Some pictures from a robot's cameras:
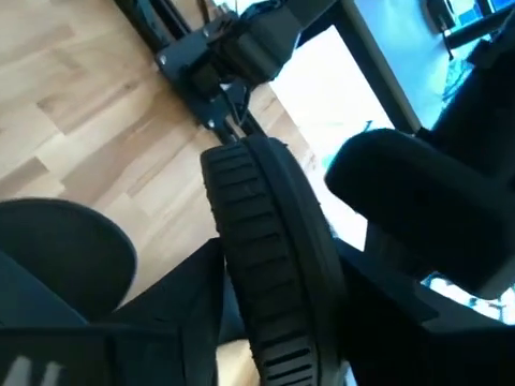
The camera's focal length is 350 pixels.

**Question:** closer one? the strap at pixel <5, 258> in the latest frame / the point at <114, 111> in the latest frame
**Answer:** the strap at pixel <5, 258> in the latest frame

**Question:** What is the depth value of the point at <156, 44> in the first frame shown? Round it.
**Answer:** 0.47 m

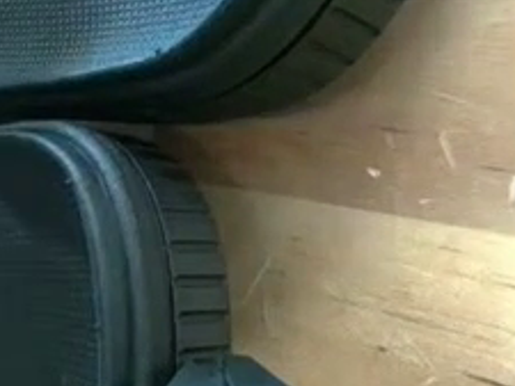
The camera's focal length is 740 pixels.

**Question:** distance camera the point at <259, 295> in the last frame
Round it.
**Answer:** 0.12 m

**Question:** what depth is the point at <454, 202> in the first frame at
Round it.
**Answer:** 0.12 m

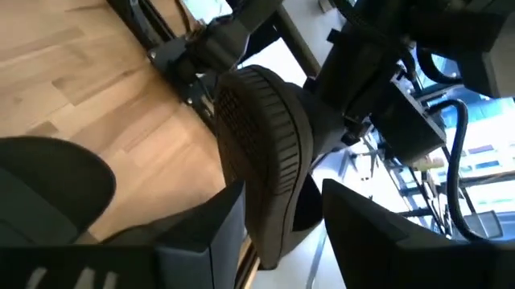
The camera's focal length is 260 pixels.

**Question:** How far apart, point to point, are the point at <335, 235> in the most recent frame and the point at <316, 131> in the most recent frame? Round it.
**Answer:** 0.10 m

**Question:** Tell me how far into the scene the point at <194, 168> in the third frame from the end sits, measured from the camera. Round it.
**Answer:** 0.49 m

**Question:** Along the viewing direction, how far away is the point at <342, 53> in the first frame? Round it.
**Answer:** 0.86 m

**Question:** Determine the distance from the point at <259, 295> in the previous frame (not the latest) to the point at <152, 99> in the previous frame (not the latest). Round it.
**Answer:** 0.04 m

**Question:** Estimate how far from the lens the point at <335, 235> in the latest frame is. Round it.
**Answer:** 0.09 m

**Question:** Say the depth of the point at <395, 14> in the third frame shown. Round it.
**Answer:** 0.19 m

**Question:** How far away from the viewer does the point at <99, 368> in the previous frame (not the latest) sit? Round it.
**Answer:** 0.11 m

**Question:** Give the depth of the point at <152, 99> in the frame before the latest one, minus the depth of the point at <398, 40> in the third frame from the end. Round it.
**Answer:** -0.67 m

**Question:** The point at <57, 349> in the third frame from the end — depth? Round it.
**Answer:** 0.03 m

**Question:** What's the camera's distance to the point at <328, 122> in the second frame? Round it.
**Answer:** 0.12 m

